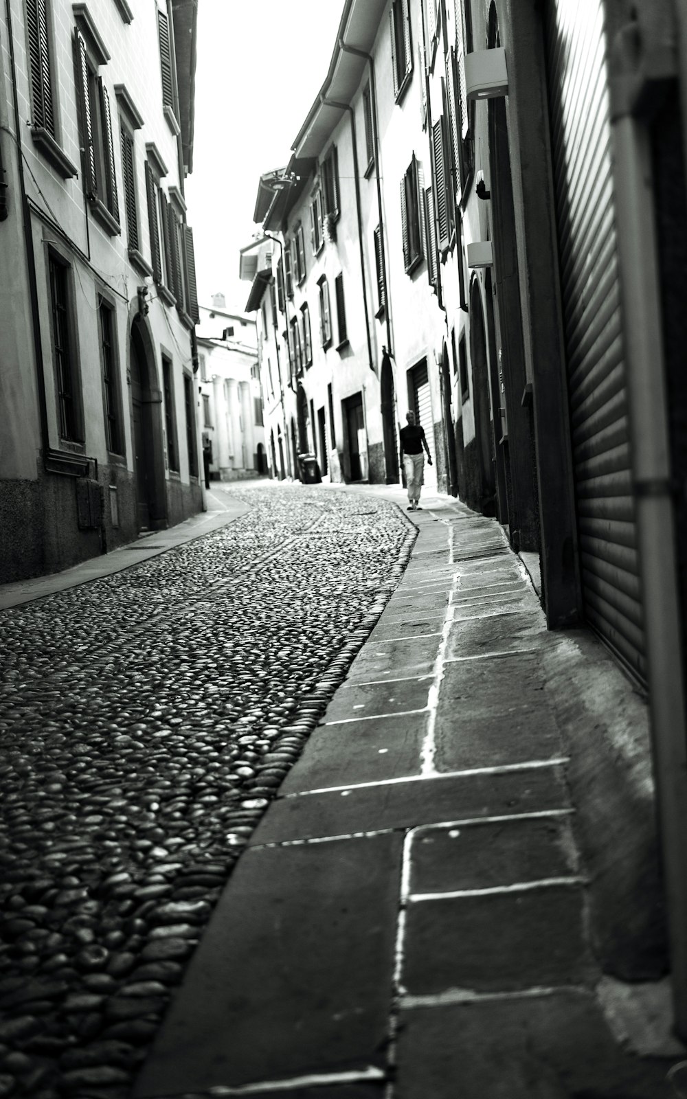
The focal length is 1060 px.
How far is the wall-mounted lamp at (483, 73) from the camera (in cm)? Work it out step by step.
Opposite edges: (486, 49), (486, 99)
Physical size ~ 27.8 cm
Size in the image = 99 - 49 = 50 px
Depth = focal length * physical size / size in the image = 1060 * 27.8 / 50 = 589.4 cm
